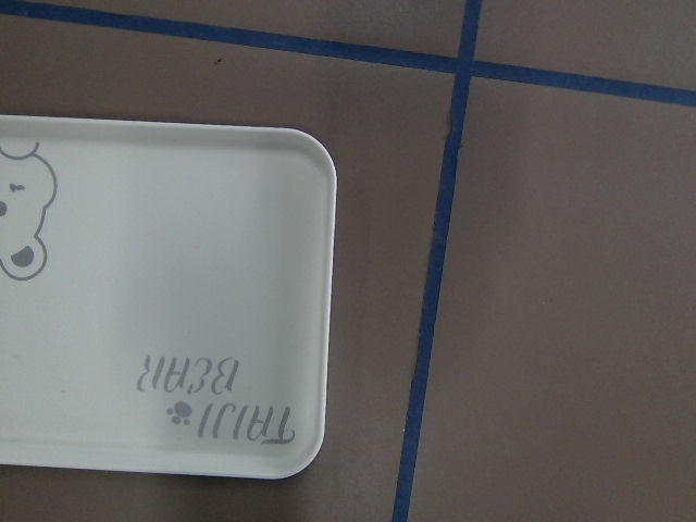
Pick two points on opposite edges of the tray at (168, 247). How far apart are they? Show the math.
Physical size ≈ 22.7 cm
Edges: (153, 471), (169, 125)
Apparent size = sqrt((169 - 153)^2 + (471 - 125)^2) = 346 px
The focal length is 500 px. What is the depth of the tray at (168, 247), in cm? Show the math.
Depth = focal length * physical size / apparent size = 500 * 22.7 / 346 = 32.8 cm
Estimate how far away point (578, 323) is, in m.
0.334
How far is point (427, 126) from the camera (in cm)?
33.0
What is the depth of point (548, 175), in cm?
33.2
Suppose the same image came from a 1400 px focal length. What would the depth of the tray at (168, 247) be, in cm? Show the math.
Depth = focal length * physical size / apparent size = 1400 * 22.7 / 346 = 91.8 cm
